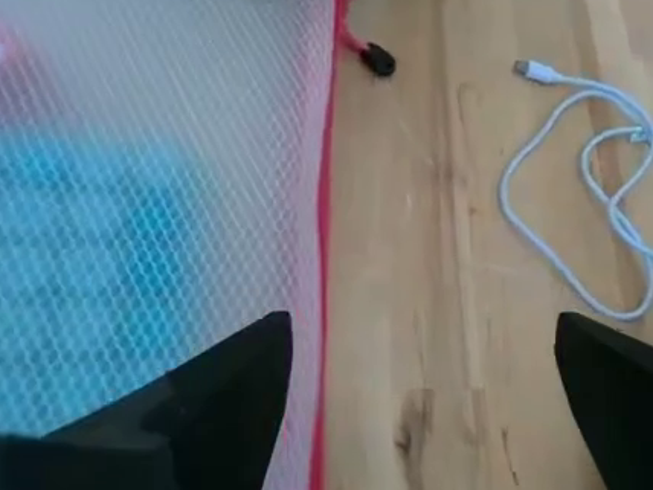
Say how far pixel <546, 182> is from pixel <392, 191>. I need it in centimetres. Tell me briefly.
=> The segment joining pixel <546, 182> and pixel <392, 191> has a length of 9.1 centimetres.
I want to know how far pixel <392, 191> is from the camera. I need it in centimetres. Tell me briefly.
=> The camera sees pixel <392, 191> at a depth of 24.1 centimetres.
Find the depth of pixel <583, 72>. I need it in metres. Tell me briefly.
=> The range from the camera to pixel <583, 72> is 0.295 metres.
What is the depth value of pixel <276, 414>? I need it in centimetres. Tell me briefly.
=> Pixel <276, 414> lies at roughly 9.5 centimetres from the camera.
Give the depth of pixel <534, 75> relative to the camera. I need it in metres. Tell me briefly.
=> Pixel <534, 75> appears at a camera distance of 0.281 metres.
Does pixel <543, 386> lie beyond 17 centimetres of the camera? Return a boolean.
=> true
